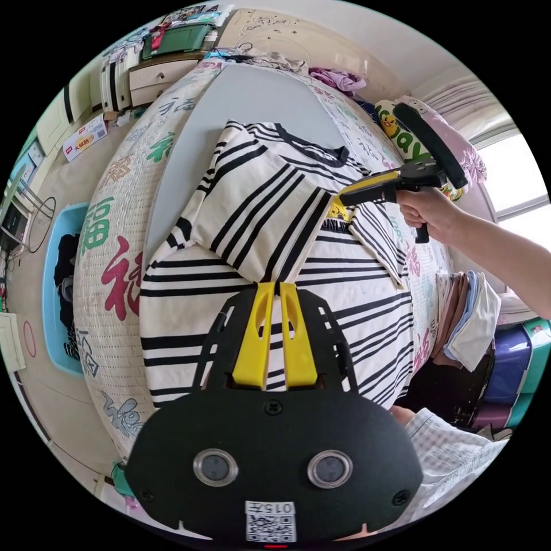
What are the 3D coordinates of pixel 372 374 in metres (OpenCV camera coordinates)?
(0.157, 0.152, 0.211)

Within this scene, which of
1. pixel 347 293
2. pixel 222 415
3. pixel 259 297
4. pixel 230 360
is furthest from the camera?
pixel 347 293

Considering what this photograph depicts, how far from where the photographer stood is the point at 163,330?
0.407 ft

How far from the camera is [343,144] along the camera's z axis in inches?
12.10

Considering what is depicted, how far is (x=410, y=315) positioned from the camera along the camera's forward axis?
30.0 cm

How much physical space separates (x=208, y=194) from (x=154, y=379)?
0.199m

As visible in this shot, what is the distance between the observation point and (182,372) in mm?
123

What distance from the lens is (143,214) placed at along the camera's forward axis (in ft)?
0.470

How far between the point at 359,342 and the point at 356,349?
0.012 metres

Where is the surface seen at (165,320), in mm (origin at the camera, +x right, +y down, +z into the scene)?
(-103, 36, 127)

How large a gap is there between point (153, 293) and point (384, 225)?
1.336ft

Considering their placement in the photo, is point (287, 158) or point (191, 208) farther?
point (287, 158)

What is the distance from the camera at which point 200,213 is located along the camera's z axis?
0.493ft

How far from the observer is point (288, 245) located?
173 mm

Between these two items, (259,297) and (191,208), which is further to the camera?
(191,208)

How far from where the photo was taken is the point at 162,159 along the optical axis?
0.158 metres

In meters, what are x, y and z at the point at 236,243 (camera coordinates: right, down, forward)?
(-0.041, -0.039, 0.160)

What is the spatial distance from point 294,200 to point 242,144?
0.111 meters

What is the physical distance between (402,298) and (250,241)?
0.336 meters

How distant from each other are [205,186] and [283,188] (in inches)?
3.82

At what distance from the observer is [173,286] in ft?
0.441

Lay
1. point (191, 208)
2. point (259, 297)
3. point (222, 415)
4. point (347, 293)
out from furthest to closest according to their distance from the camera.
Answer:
point (347, 293) → point (191, 208) → point (259, 297) → point (222, 415)
